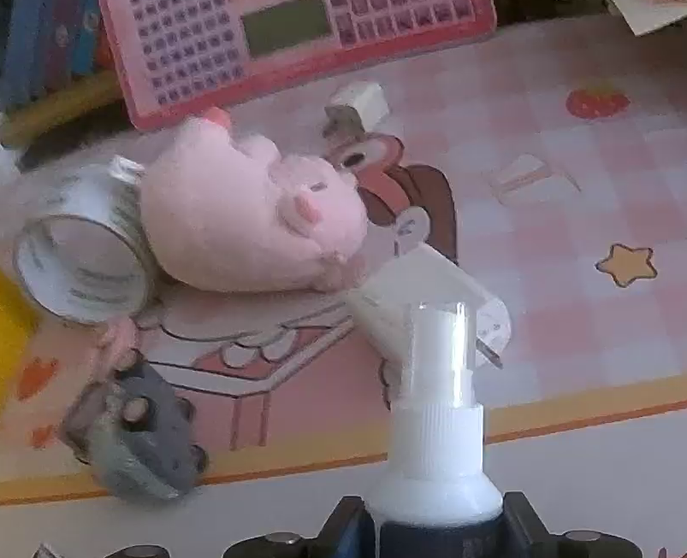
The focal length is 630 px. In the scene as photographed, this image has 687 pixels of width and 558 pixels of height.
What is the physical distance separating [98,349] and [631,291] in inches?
10.00

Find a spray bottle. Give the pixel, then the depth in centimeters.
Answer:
[436, 473], 11.7 centimeters

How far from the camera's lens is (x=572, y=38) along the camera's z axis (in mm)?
413

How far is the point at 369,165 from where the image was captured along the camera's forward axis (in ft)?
1.208

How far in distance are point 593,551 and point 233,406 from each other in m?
0.204

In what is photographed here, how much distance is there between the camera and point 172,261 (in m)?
0.299

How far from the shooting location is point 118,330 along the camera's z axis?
317 millimetres

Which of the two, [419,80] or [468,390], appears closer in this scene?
[468,390]

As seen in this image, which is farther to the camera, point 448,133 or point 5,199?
point 5,199

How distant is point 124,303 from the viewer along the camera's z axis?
35.1cm

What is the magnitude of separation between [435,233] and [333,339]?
7.3cm

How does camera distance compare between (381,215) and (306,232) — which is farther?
(381,215)

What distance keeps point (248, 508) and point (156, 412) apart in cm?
5.0

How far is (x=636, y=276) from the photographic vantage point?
0.243 m

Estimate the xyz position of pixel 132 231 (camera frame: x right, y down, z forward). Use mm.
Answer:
(-105, -25, 306)

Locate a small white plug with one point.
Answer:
(359, 102)

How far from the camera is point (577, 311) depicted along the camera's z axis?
0.242 m

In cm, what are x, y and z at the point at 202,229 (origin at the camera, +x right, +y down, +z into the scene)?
(-6.3, -2.3, 27.9)

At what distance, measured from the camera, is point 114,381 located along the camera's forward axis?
9.83 inches
